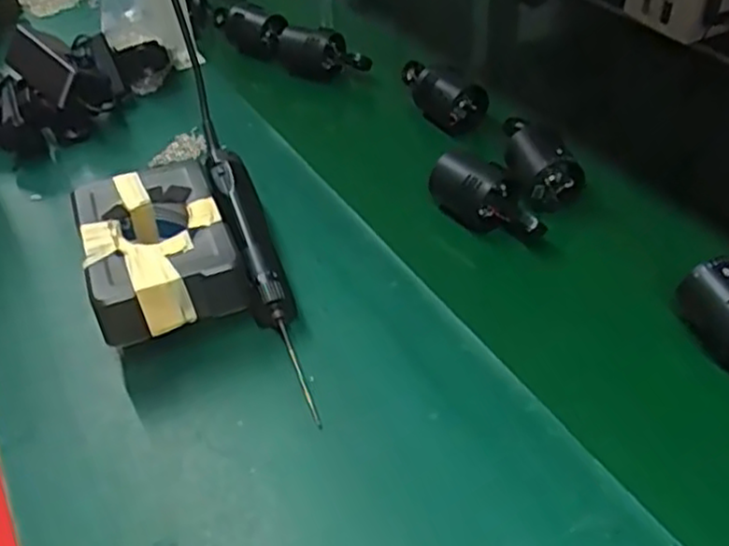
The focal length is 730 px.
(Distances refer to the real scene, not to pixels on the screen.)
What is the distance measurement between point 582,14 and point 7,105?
956 millimetres

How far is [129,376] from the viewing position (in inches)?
22.17

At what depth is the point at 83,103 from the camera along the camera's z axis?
0.811 m

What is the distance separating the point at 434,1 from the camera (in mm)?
1503

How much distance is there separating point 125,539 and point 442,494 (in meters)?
0.204

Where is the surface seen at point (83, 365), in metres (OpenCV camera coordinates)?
(-0.222, 0.073, 0.575)

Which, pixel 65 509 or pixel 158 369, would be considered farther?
pixel 158 369

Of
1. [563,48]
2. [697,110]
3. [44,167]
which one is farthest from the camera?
[563,48]

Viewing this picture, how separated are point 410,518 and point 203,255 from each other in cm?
24.1

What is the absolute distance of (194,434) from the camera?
1.700 ft

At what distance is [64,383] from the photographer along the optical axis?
56.9 centimetres

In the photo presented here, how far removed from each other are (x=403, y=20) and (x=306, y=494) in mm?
1239

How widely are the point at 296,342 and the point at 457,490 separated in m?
0.172

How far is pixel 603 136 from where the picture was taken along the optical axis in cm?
102.8

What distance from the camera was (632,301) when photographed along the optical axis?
677 mm

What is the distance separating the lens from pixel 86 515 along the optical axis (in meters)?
0.477

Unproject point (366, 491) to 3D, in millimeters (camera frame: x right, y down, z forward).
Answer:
(2, 142, 475)

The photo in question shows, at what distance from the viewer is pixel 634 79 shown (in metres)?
0.991

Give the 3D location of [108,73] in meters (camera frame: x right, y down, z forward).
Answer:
(-0.293, -0.229, 0.833)

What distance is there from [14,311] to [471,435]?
0.413 meters

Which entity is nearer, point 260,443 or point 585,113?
point 260,443

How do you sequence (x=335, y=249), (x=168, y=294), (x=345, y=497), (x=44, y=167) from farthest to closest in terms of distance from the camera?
(x=44, y=167)
(x=335, y=249)
(x=168, y=294)
(x=345, y=497)

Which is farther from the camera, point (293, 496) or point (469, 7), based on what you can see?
point (469, 7)
